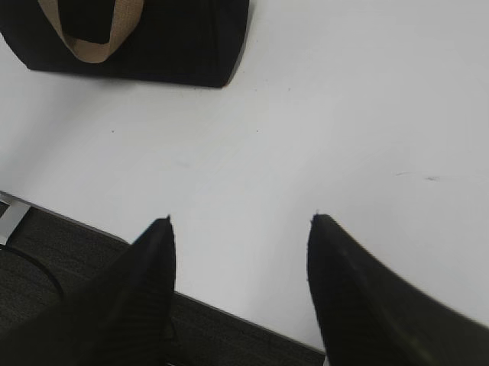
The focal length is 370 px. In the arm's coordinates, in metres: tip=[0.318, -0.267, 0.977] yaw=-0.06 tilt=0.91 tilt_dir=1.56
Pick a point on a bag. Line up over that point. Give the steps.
Bag: pixel (170, 41)
Where the gripper would land: (254, 316)
Offset right in the image ≈ -0.073 m
Offset up in the image ≈ 0.247 m
Image right, in the arm's axes = (cos(yaw), sin(yaw)) = (cos(-0.06), sin(-0.06)) = (0.998, -0.060)
Image up, in the arm's axes = (-sin(yaw), cos(yaw)) = (0.060, 0.998)
Move = offset right · image right + offset up · image up = -0.073 · (0.998, -0.060) + 0.247 · (0.060, 0.998) = (-0.058, 0.251) m
New position = tip + move = (0.318, -0.267) + (-0.058, 0.251) = (0.260, -0.016) m
Distance to move = √((-0.058)² + 0.251²) = 0.258 m
Already lined up (within 0.02 m)? 0.258 ≥ 0.02, so no
